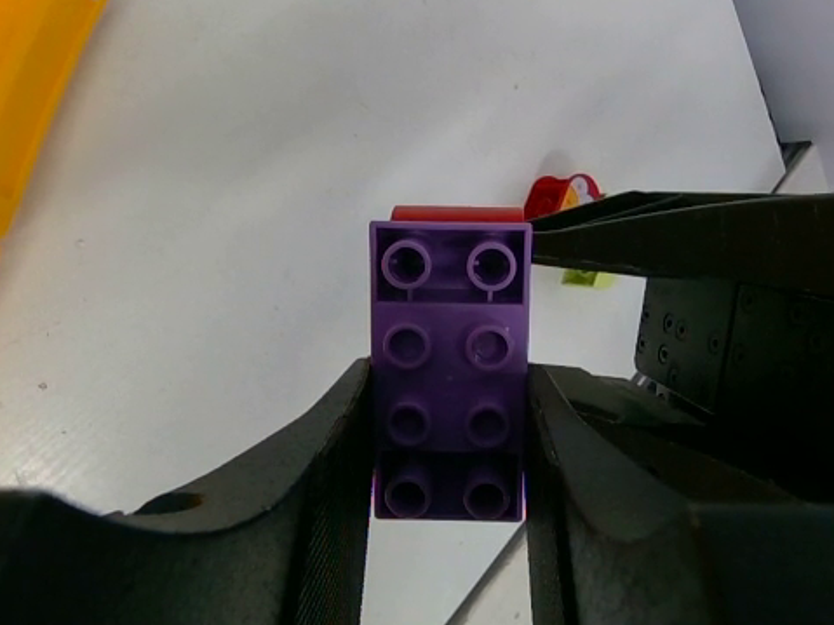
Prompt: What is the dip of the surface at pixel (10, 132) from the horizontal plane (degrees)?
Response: 44

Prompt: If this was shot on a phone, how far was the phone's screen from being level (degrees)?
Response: 34

